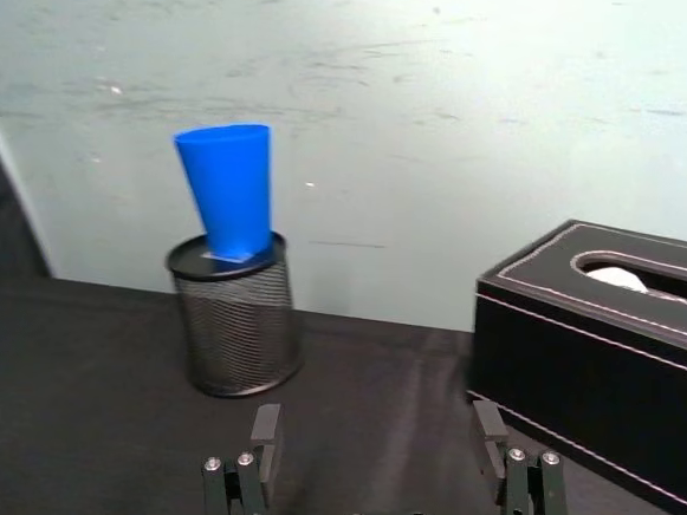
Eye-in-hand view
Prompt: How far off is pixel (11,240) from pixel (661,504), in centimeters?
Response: 103.5 centimetres

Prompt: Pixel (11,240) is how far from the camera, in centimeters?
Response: 87.7 centimetres

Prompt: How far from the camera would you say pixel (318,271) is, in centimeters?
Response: 72.6 centimetres

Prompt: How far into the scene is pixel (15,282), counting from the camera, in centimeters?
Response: 52.6 centimetres

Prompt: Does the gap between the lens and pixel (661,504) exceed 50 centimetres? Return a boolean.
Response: false

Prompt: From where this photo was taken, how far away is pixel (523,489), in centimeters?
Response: 12.5 centimetres

